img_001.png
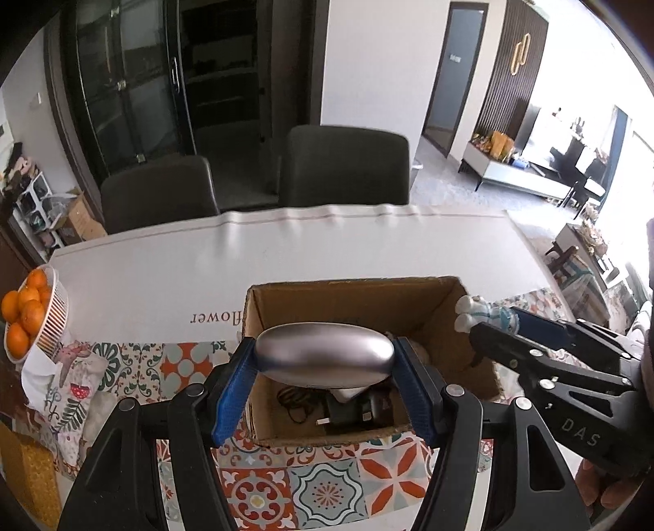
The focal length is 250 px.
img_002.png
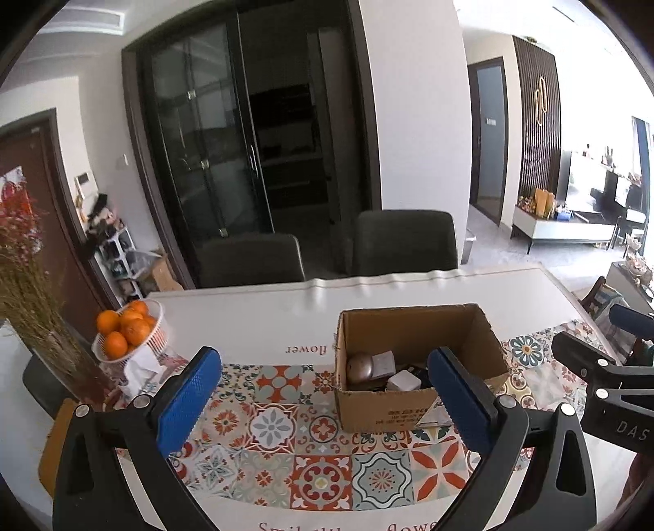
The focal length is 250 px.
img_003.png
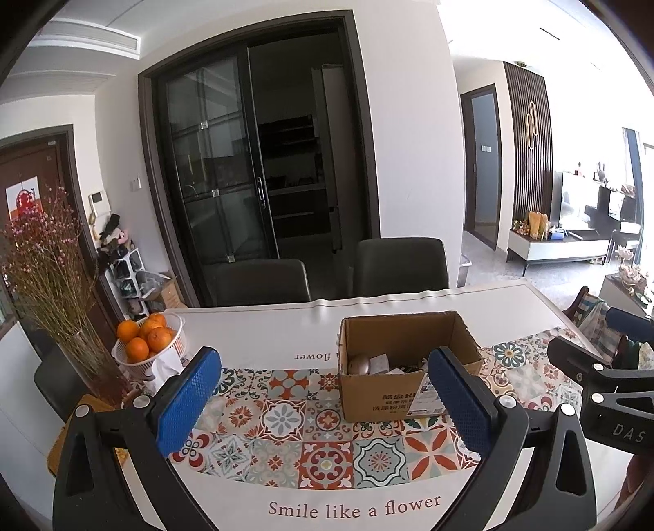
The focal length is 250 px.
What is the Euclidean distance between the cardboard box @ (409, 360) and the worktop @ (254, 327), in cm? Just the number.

46.1

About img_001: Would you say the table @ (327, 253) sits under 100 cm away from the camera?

Yes.

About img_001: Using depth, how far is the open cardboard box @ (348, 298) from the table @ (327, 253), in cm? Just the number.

21.7

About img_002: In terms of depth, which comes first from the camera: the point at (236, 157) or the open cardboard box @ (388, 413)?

open cardboard box @ (388, 413)

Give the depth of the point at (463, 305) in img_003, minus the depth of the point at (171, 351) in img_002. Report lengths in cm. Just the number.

19.2

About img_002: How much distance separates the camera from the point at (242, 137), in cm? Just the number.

130.1

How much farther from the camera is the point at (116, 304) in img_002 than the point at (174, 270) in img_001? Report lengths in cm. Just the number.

117.2

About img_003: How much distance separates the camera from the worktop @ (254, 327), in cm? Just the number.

73.6

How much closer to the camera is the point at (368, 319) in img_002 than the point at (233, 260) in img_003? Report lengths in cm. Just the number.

145.5

